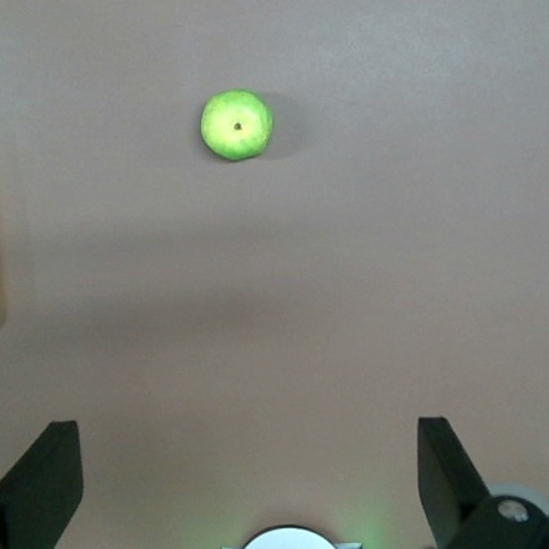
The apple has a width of 7.5 cm.
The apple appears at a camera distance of 59.9 cm.
